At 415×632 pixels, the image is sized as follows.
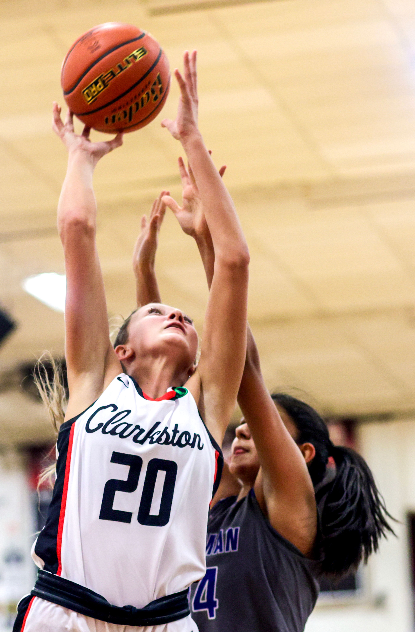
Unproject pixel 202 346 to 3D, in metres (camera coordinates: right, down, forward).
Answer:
(-0.01, 0.08, 4.25)

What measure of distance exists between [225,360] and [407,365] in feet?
41.0

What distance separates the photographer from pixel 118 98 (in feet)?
15.3

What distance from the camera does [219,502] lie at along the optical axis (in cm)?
531

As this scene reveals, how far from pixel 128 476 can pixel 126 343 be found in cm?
89

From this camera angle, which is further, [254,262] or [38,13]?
[254,262]

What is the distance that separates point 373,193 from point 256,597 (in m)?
5.59

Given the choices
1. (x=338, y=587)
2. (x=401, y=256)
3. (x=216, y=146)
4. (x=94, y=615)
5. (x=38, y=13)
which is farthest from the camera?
(x=338, y=587)

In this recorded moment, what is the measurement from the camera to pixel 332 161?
367 inches

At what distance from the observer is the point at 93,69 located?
466 cm

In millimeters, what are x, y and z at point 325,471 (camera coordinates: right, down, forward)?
(350, 463, 5102)

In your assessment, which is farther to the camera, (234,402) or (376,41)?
(376,41)

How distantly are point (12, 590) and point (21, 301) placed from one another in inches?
291

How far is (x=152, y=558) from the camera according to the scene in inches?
141

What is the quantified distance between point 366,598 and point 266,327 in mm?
5295

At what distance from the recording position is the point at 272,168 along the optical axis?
9.52 m

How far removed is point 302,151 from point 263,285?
3638 mm

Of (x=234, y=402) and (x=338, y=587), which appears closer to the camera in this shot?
(x=234, y=402)

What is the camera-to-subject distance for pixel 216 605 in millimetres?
4582

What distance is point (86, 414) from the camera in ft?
12.5

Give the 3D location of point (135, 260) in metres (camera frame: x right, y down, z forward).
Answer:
(-0.23, -0.18, 5.41)

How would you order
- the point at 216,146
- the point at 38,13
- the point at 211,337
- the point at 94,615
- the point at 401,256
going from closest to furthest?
the point at 94,615 → the point at 211,337 → the point at 38,13 → the point at 216,146 → the point at 401,256

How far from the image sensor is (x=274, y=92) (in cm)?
810
